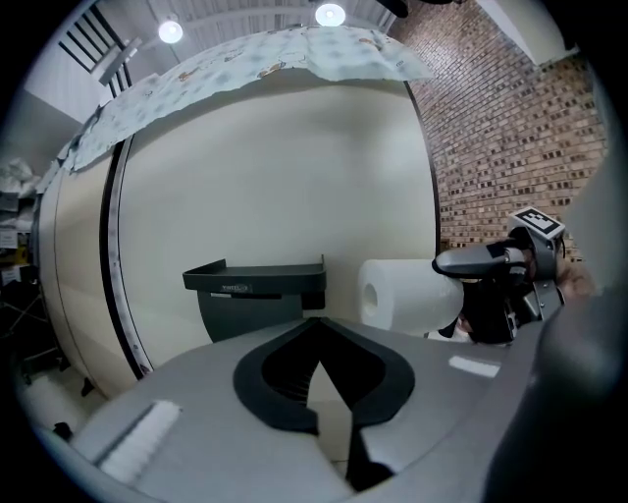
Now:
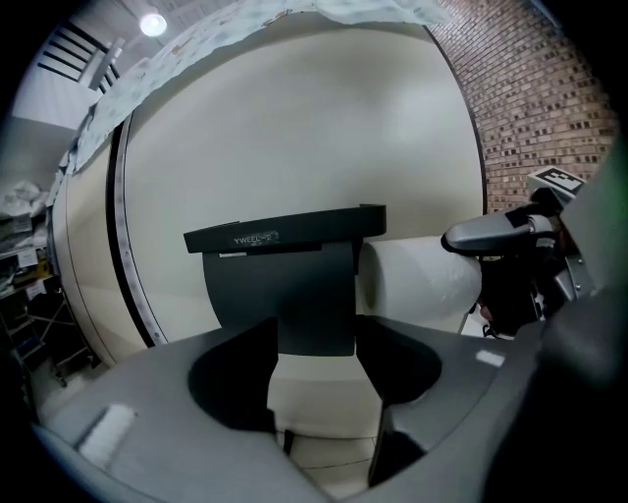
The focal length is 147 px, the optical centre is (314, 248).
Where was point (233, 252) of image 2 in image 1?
[221, 293]
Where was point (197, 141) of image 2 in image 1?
[194, 181]
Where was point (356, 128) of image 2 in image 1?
[325, 191]
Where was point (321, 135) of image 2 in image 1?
[296, 195]
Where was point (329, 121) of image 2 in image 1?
[304, 183]
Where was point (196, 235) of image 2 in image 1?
[193, 277]
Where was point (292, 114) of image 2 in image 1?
[275, 173]
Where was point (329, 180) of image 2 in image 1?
[299, 234]
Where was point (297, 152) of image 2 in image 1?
[276, 208]
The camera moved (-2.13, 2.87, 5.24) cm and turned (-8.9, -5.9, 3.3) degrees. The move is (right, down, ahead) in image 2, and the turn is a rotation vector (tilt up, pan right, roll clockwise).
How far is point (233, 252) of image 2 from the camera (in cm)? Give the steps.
In image 1: (221, 293)
Lens distortion: too large to triangulate
Depth by eye ≈ 10.9 cm
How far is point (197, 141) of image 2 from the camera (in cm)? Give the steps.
In image 1: (194, 181)
Lens distortion: too large to triangulate
Depth by eye ≈ 18.8 cm
